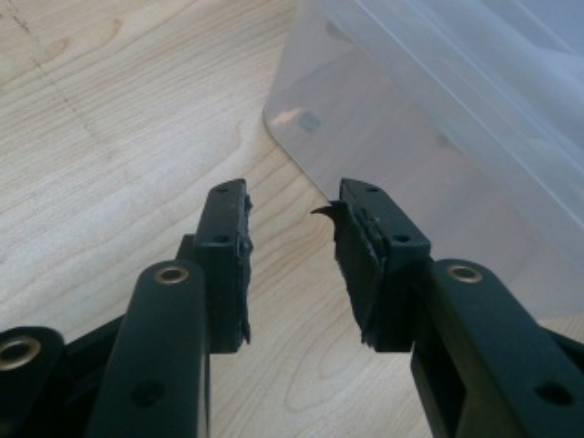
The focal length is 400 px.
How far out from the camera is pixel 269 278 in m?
0.20

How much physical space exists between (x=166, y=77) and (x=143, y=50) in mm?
23

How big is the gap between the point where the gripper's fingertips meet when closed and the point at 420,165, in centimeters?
7.3

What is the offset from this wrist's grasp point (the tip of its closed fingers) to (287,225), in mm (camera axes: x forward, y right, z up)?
(97, -5, -1)

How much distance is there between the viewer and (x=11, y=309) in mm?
158

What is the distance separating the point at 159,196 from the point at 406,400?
15.6 cm

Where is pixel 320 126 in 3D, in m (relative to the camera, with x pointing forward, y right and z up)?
(0.193, 0.013, 0.044)

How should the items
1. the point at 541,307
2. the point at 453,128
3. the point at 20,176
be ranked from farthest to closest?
1. the point at 20,176
2. the point at 541,307
3. the point at 453,128

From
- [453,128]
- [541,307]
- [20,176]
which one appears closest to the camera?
[453,128]

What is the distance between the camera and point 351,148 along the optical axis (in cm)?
18.6

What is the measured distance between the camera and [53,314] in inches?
6.38

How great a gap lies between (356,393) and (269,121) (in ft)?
0.48

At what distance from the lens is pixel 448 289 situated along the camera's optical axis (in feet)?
0.24

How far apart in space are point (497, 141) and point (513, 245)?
4.3 centimetres

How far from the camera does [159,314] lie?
0.209ft

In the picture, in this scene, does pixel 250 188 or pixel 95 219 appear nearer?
pixel 95 219

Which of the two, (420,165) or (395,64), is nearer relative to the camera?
(395,64)

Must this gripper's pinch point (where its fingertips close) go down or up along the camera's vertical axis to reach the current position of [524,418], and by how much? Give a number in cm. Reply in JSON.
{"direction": "down", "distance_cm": 2.2}

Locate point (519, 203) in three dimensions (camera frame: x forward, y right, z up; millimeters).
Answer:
(131, 72, 5)

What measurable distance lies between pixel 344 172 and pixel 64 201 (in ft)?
0.45

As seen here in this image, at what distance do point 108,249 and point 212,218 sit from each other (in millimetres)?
110

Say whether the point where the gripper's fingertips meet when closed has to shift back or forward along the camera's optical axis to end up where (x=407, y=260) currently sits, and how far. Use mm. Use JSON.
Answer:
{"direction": "back", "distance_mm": 30}

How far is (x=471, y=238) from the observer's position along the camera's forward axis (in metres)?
0.16

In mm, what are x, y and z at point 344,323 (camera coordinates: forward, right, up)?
(198, 25, -52)

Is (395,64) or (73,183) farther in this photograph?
(73,183)

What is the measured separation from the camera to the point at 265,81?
0.24 meters

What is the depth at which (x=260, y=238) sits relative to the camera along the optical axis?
20.2cm
